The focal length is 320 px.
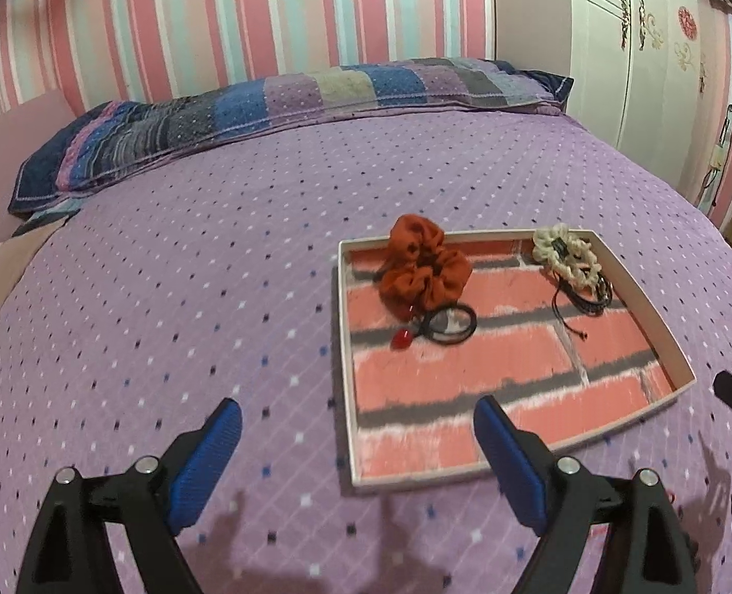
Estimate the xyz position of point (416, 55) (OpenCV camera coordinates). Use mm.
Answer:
(257, -1193, 1245)

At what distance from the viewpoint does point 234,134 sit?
31.17 inches

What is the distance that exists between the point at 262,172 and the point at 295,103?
0.382m

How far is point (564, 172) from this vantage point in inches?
20.99

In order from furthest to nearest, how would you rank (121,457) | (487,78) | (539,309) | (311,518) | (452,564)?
(487,78)
(539,309)
(121,457)
(311,518)
(452,564)

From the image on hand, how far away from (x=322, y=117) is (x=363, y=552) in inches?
38.02

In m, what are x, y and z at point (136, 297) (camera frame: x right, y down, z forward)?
(-0.304, -0.003, 0.348)

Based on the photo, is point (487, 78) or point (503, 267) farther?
point (487, 78)

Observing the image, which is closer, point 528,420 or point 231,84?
point 528,420

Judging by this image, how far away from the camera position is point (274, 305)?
0.316 m

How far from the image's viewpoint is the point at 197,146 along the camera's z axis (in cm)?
77.9

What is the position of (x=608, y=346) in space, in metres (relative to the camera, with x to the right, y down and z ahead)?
(0.244, 0.047, 0.253)

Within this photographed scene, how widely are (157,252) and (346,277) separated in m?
0.317

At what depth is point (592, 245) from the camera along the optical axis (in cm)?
34.1

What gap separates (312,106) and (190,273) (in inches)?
27.30

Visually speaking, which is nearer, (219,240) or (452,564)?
(452,564)

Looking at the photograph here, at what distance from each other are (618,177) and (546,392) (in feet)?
2.191

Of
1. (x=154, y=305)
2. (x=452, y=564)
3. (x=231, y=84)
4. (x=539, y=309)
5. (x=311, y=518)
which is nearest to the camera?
(x=452, y=564)

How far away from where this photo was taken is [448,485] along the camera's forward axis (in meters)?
0.182

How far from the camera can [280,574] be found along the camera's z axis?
0.460 feet

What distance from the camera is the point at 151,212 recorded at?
52.8cm

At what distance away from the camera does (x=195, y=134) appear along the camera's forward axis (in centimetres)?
77.1

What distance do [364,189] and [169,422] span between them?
415 millimetres
